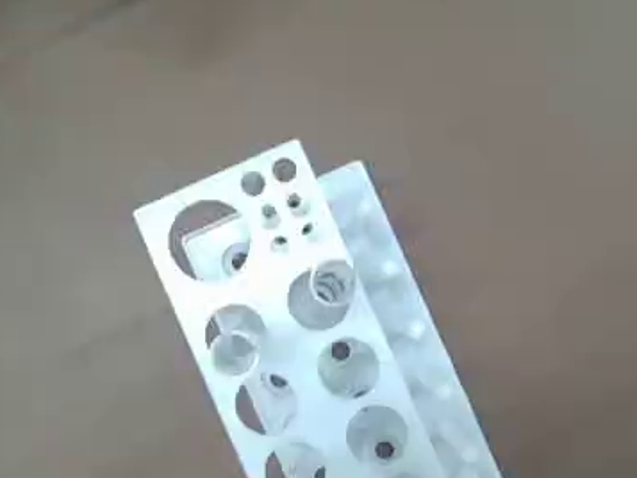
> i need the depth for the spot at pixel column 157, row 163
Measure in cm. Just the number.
36.5
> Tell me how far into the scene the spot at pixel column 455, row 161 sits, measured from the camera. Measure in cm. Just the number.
36.3
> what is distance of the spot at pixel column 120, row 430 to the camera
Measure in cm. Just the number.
35.2
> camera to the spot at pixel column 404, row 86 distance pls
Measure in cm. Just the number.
36.7
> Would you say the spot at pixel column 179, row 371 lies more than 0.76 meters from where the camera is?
No
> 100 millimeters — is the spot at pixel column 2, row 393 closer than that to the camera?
No
